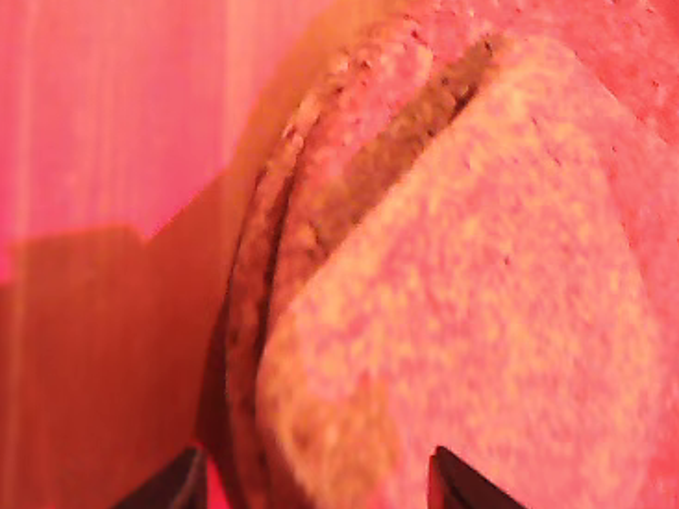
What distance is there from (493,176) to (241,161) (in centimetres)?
5.6

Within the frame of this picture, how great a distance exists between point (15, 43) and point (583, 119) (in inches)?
5.07

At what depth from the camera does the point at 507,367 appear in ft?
0.612

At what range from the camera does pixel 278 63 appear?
0.199 meters

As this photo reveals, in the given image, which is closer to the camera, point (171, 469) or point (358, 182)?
point (171, 469)

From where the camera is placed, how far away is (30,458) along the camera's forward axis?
160 millimetres

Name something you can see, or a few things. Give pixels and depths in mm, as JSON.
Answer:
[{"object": "top coaster", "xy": [476, 313], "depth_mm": 178}]

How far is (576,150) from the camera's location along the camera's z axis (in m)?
0.203

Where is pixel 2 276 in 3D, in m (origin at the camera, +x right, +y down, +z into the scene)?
(-0.063, 0.004, 0.155)

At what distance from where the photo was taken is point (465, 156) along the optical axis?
17.8 centimetres

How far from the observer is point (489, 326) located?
18.1 centimetres

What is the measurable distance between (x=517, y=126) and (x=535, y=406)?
64 millimetres

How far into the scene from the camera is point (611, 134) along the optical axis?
0.709 feet

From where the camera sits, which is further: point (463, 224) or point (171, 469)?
point (463, 224)

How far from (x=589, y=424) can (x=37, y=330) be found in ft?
0.441

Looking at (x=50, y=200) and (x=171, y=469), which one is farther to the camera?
(x=50, y=200)

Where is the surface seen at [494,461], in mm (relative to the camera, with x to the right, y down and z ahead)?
(34, 45, 184)

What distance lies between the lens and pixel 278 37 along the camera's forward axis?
0.653 ft
